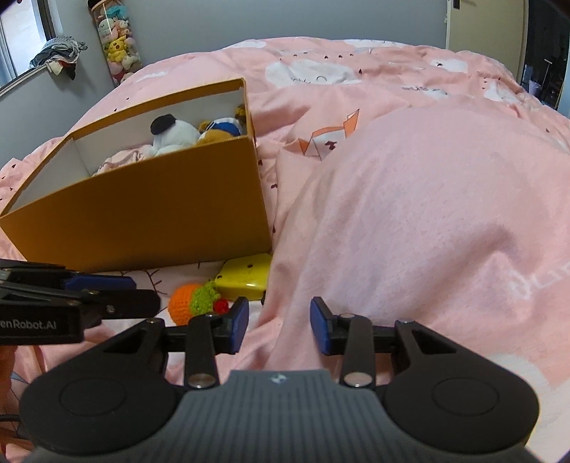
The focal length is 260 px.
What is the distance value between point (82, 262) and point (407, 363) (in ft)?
0.972

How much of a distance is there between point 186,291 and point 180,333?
12.8cm

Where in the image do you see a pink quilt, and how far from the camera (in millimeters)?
[409,199], 134 millimeters

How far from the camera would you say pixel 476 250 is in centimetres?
10.1

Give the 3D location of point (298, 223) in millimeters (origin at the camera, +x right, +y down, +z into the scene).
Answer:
(14, -13, 208)

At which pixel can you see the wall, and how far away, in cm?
(285, 21), 138.2 cm

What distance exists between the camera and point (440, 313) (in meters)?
0.103

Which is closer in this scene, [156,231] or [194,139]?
[156,231]

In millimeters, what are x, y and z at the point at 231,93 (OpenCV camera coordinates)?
(-68, -201, 324)

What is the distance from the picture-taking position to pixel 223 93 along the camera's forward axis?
322 millimetres

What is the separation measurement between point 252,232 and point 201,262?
0.063m

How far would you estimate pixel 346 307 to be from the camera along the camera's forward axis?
139 millimetres

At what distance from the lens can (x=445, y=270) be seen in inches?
4.17

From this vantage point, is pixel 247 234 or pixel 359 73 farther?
pixel 359 73

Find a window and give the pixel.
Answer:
[21,38]

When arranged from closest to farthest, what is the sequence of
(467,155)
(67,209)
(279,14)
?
1. (467,155)
2. (67,209)
3. (279,14)

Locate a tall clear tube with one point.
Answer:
(116, 38)

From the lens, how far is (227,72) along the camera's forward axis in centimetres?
44.2

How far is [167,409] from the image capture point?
43 mm

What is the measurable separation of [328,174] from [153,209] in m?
0.141

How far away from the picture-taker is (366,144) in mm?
185
